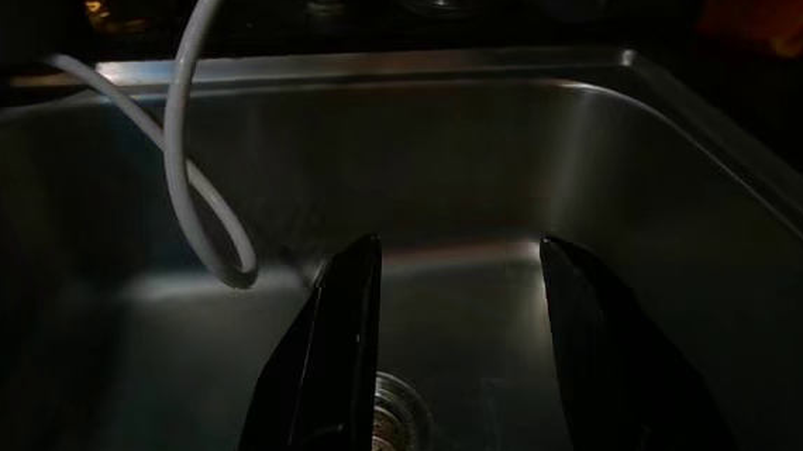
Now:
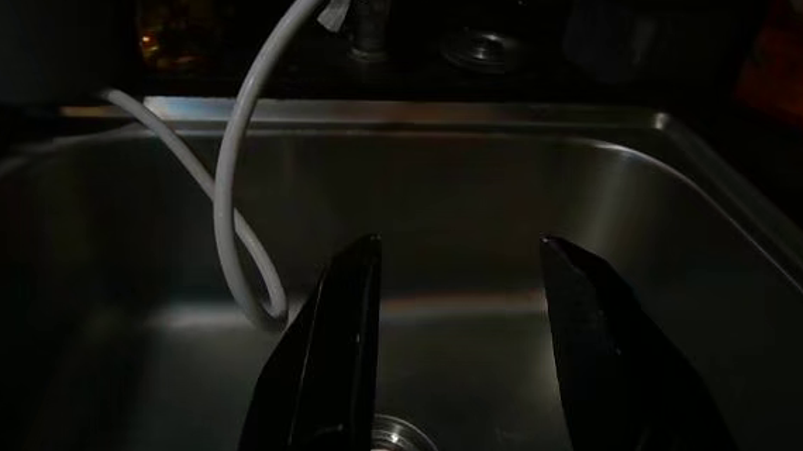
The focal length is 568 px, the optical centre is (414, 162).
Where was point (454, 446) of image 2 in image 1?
[439, 395]
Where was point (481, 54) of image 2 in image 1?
[441, 1]
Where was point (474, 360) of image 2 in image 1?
[455, 311]
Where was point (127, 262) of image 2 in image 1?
[94, 235]
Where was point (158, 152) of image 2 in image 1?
[116, 119]
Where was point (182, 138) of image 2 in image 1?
[139, 103]
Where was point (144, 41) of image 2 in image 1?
[93, 8]
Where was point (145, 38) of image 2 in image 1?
[95, 5]
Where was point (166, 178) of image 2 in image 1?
[125, 145]
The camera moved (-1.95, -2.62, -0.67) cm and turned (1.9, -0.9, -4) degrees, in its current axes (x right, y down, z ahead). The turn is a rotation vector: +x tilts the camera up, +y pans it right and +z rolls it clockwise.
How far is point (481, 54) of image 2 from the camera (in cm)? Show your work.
Same point in image 1: (441, 1)
Lens distortion: small
With the camera's turn undone = (441, 1) rotated by (-1.9, 0.9, 4) degrees = (460, 24)
Parallax in y = 24 − 54 = -30 px
Pixels from centre = 24 − 162 = -138 px
Depth = (focal length × move down − pixels from centre × move ahead) / parallax = (568 × (-2.62) − (-138) × (-0.67)) / (-30) = (-1488.16 − 92.46) / (-30) = -1580.62 / (-30) = 52.7 cm
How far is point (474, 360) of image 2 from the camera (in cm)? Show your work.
Same point in image 1: (455, 311)
Lens distortion: small
With the camera's turn undone = (455, 311) rotated by (-1.9, 0.9, 4) degrees = (453, 334)
Parallax in y = 334 − 360 = -26 px
Pixels from centre = 334 − 162 = 172 px
Depth = (focal length × move down − pixels from centre × move ahead) / parallax = (568 × (-2.62) − 172 × (-0.67)) / (-26) = (-1488.16 − (-115.24)) / (-26) = -1372.92 / (-26) = 52.8 cm
